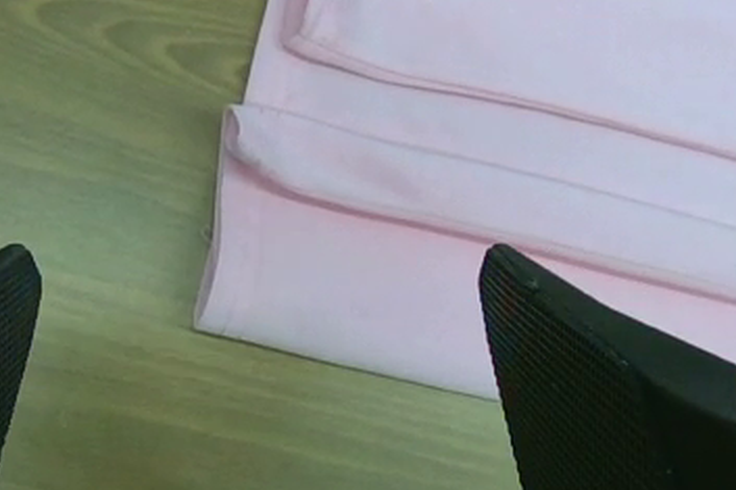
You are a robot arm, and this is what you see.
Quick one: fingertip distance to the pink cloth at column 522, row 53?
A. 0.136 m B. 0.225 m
B
